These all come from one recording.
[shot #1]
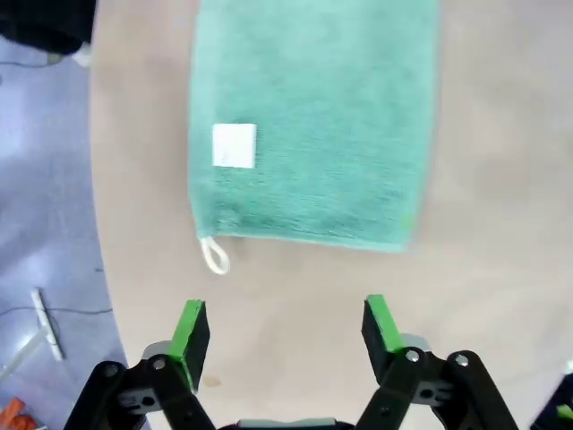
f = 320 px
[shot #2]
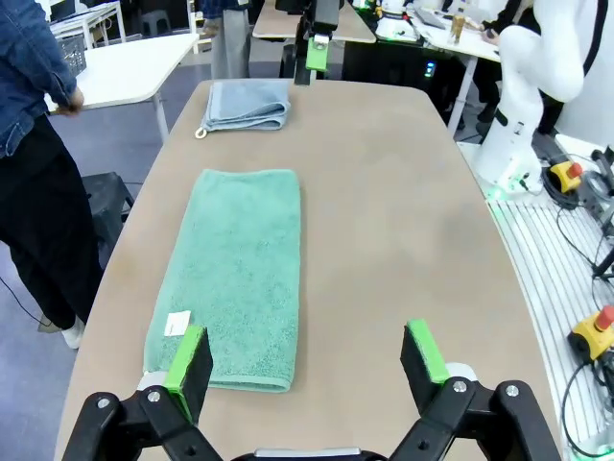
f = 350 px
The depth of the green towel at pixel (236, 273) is 44 centimeters.
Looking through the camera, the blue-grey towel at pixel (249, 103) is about 70 centimeters away.
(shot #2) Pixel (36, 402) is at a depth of 102 centimeters.
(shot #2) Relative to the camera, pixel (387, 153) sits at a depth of 64 centimeters.
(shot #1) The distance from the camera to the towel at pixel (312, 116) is 22 centimeters.
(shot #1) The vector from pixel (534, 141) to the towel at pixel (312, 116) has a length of 20 centimeters.
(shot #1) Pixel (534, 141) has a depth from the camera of 22 centimeters.
